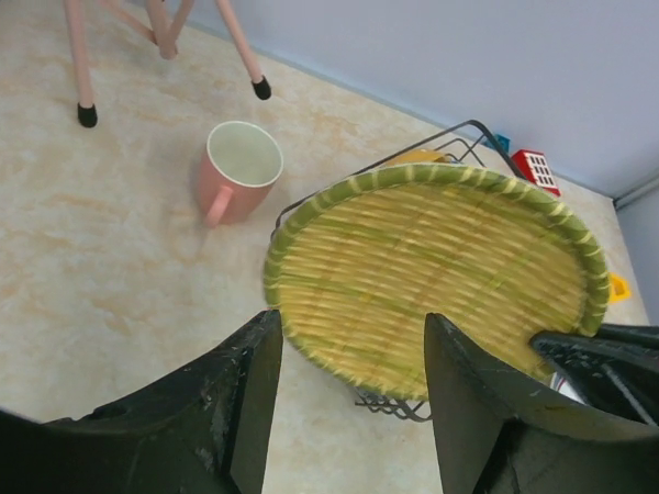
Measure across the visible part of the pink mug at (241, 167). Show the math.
Actual span ≈ 11.4 cm
Endpoints: (226, 223), (253, 124)
Apparent span = √((253 − 226)² + (223 − 124)²) = 103 px
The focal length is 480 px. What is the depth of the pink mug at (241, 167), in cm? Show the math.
Distance from the camera = focal length × actual span / apparent span = 480 × 11.4 / 103 = 53.1 cm
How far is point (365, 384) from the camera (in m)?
0.296
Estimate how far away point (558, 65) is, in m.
0.758
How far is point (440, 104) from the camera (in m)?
0.837
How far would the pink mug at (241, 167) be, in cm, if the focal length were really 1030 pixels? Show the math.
Distance from the camera = focal length × actual span / apparent span = 1030 × 11.4 / 103 = 114.0 cm
